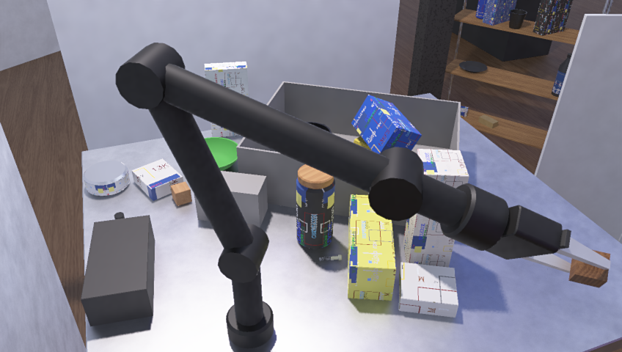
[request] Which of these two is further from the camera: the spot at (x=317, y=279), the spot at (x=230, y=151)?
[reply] the spot at (x=230, y=151)
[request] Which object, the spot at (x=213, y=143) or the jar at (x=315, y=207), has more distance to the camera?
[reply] the spot at (x=213, y=143)
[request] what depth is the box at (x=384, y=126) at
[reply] roughly 96.4 cm
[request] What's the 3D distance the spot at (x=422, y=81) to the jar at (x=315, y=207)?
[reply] roughly 196.3 cm
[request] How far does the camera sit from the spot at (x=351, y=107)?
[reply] roughly 118.4 cm
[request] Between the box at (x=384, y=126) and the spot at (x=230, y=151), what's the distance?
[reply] roughly 36.3 cm
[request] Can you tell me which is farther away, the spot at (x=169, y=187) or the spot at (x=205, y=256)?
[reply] the spot at (x=169, y=187)
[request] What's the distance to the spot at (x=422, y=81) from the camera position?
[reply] roughly 265.0 cm
